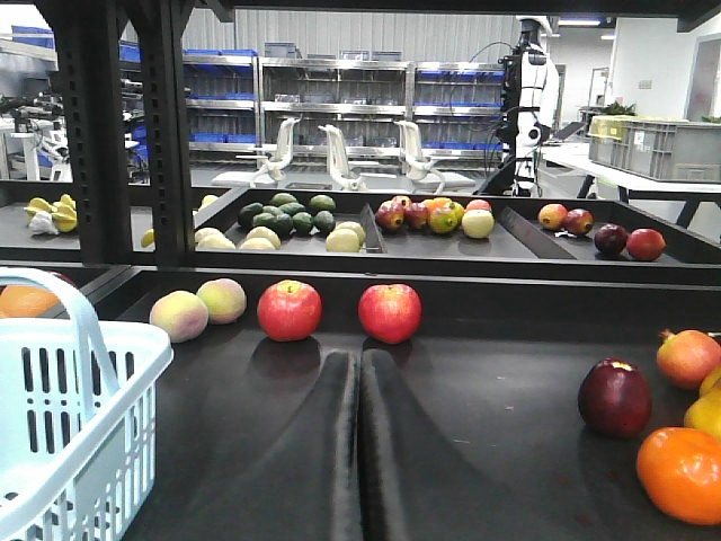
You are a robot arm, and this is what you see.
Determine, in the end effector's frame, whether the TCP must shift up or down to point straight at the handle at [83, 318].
Go down.

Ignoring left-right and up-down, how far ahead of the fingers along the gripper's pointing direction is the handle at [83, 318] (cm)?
The handle at [83, 318] is 22 cm ahead.

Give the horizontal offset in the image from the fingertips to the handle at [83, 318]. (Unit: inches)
Probably 7 in to the left.

